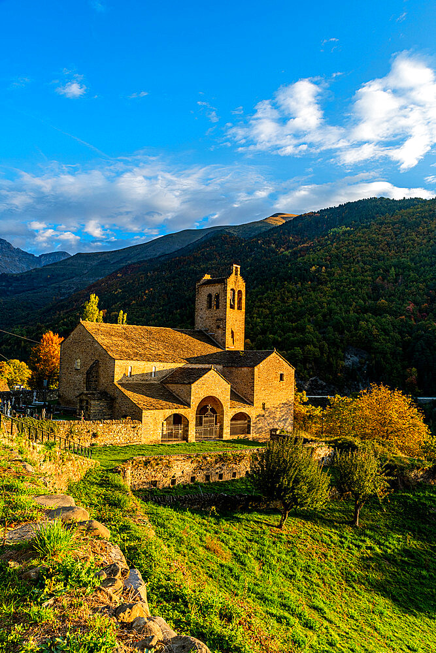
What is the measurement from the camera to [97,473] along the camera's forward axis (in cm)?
1443

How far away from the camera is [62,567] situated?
501 cm

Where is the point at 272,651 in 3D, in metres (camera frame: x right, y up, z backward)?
(1.09, -6.46, -7.45)

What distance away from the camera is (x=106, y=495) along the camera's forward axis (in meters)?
12.0

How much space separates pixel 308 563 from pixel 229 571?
14.9ft

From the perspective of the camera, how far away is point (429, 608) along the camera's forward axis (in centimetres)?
1384

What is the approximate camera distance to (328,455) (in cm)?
2569

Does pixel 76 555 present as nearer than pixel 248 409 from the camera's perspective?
Yes

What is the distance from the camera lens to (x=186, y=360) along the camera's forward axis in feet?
101

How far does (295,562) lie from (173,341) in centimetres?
2117

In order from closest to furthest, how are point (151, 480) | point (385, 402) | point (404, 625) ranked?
point (404, 625), point (151, 480), point (385, 402)

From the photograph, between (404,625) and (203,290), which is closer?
(404,625)

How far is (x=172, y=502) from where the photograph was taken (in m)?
15.7

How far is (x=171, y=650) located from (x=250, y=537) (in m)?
10.9

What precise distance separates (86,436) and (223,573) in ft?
38.7

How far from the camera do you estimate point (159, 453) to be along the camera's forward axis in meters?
19.5

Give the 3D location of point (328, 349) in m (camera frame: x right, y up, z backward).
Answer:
(19.20, -4.03, -65.12)

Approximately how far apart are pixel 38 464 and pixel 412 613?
13.8m

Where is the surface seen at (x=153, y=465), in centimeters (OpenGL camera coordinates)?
(-291, -630, -1700)

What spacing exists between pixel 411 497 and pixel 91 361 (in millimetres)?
22749

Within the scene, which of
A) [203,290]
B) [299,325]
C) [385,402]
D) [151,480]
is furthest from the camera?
[299,325]

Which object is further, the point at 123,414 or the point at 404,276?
the point at 404,276

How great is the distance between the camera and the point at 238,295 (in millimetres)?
38125
